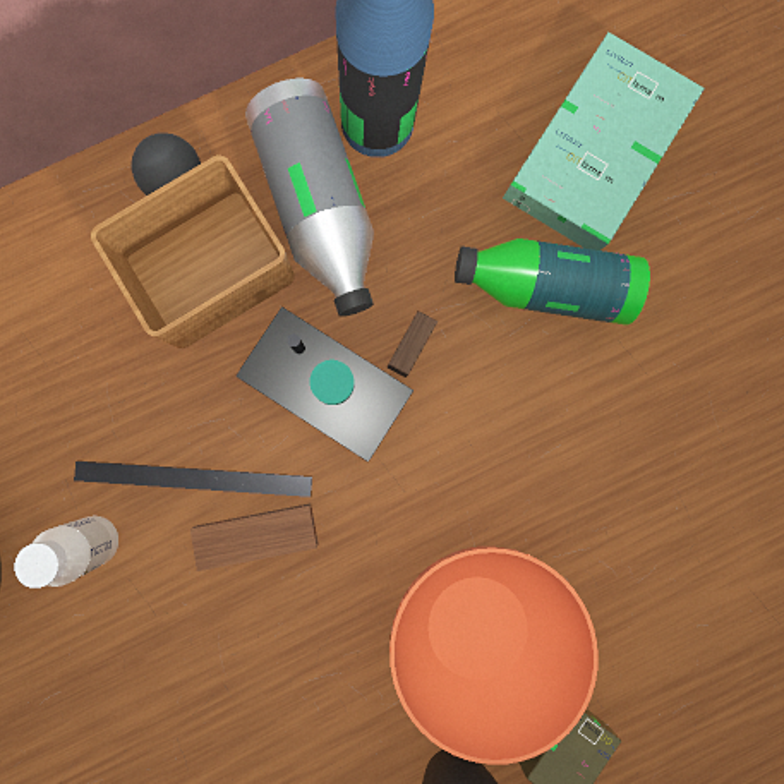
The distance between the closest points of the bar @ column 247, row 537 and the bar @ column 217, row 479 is 6 millimetres.
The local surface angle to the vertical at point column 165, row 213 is 0 deg.
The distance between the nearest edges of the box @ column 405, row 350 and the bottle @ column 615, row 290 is 36 millimetres.
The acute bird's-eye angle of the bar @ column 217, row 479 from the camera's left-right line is 4 deg.
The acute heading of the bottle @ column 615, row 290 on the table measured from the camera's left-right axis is 9 deg.
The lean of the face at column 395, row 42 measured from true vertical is 25 deg.
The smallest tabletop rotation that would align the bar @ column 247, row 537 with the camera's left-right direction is 11 deg.
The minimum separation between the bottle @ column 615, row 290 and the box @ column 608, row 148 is 8 millimetres.
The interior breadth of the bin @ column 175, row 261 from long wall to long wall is 91 millimetres.
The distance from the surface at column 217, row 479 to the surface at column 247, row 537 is 55 millimetres.
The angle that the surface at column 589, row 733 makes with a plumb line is 89 deg.
